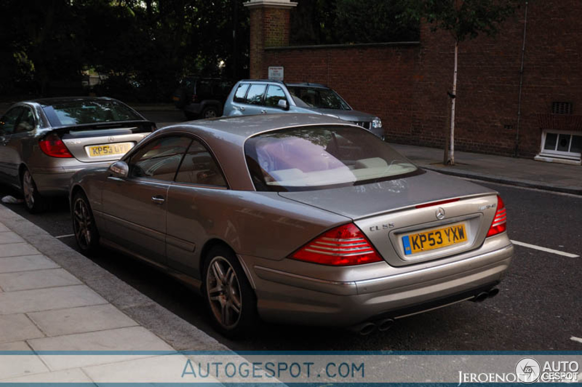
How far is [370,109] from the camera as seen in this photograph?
19.3m

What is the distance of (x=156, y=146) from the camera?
5715mm

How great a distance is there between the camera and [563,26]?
46.4 ft

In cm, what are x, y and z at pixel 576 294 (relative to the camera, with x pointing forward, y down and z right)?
(551, 83, 236)

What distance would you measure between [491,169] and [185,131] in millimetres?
9381

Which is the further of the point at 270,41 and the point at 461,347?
the point at 270,41

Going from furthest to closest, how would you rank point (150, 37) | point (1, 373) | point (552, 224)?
point (150, 37) → point (552, 224) → point (1, 373)

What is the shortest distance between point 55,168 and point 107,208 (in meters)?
2.72

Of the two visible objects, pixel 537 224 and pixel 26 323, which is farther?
pixel 537 224

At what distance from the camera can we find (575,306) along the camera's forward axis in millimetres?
5188

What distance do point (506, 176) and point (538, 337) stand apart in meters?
8.26

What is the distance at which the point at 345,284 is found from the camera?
3.83 meters

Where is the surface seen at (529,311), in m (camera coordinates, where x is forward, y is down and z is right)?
(5.09, 0.90, 1.82)

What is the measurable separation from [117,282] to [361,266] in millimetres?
2522

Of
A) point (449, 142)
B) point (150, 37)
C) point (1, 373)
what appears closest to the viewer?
point (1, 373)

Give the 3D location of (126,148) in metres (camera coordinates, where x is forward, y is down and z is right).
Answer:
(8.73, -0.59, -2.16)

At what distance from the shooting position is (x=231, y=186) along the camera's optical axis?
459 cm

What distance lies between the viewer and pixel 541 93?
14.7m

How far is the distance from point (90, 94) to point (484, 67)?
89.8ft

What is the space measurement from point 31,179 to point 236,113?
8074mm

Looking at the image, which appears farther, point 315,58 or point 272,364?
point 315,58

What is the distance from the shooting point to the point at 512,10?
1309cm

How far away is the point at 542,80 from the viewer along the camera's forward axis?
1466 cm
